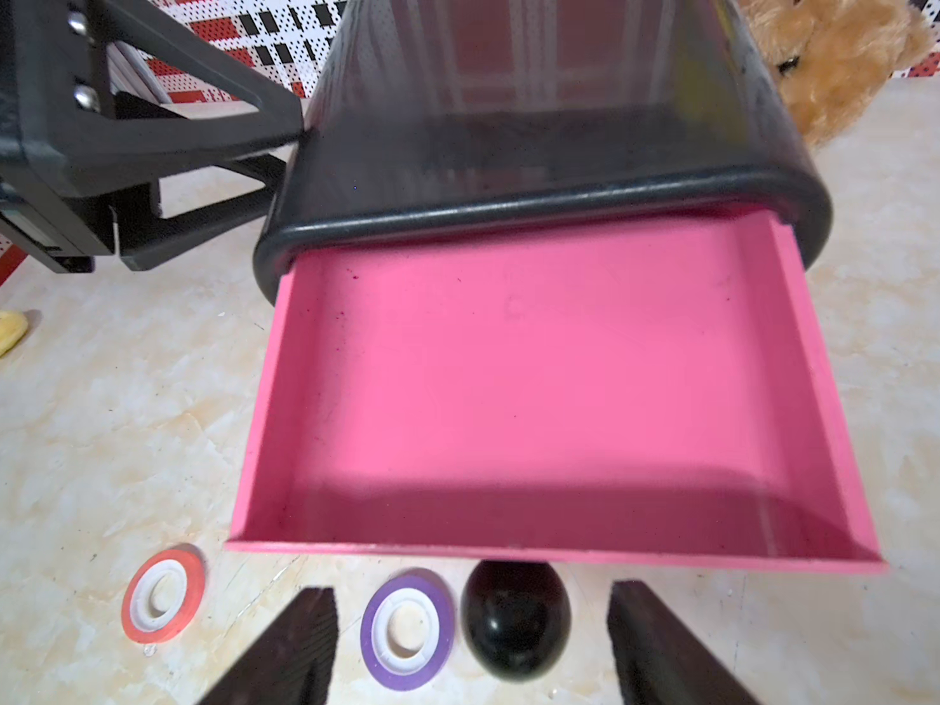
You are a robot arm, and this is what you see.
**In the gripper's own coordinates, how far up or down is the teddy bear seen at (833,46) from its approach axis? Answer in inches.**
5.8 up

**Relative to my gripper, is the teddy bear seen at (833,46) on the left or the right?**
right

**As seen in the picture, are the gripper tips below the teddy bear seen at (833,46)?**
yes

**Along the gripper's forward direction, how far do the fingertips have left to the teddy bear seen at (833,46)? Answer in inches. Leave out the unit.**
11.8

